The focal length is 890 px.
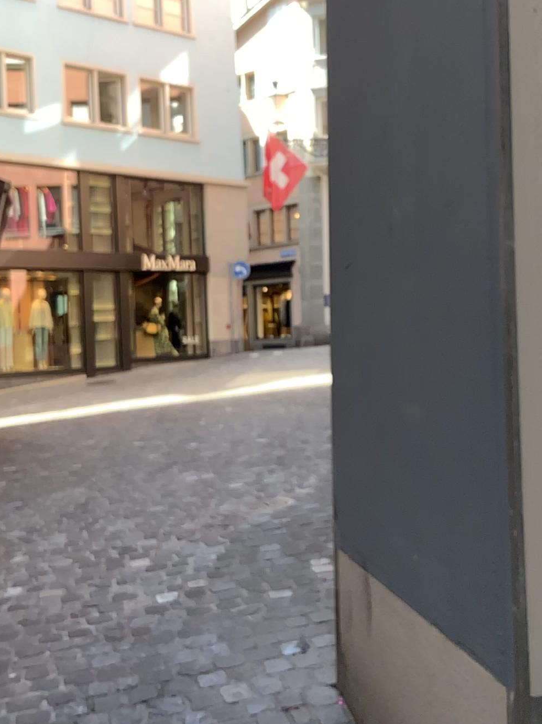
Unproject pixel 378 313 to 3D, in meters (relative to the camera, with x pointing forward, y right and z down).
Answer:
(2.17, 0.26, -0.12)

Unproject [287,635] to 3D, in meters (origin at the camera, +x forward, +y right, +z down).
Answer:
(3.03, 0.06, 0.91)

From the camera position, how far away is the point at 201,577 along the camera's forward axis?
12.2ft

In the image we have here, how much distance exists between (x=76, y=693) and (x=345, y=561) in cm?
94

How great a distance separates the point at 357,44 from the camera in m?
2.21

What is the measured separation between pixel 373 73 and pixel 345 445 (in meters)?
0.99

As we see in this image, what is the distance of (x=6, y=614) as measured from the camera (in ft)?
11.4

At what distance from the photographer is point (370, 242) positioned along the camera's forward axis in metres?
2.20

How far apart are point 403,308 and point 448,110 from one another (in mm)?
467

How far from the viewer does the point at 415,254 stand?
1906 mm

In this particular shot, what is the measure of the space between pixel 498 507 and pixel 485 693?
1.19 ft

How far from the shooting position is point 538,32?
5.02 ft

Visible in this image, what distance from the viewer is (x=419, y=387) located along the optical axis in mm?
1925

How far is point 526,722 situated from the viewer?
5.14ft

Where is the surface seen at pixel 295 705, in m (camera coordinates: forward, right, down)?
(2.58, 0.07, 0.97)

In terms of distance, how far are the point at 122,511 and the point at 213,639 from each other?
6.51 ft

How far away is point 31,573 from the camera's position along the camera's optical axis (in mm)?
3961
